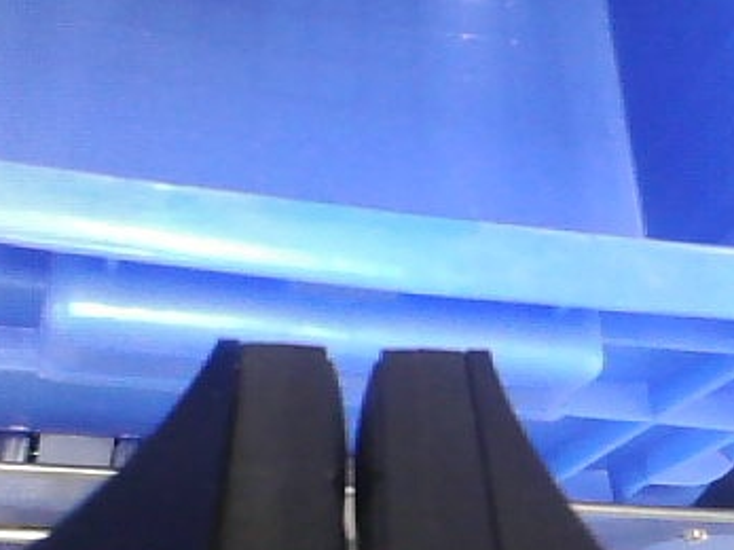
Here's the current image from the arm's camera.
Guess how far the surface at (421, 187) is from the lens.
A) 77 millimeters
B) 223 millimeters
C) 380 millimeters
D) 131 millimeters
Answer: C) 380 millimeters
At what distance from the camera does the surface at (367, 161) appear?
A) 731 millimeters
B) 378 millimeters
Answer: B) 378 millimeters
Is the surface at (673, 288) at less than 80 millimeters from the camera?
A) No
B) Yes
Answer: A) No
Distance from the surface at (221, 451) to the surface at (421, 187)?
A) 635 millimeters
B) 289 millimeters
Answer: B) 289 millimeters
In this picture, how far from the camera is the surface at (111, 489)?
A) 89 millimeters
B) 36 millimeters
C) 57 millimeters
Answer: A) 89 millimeters
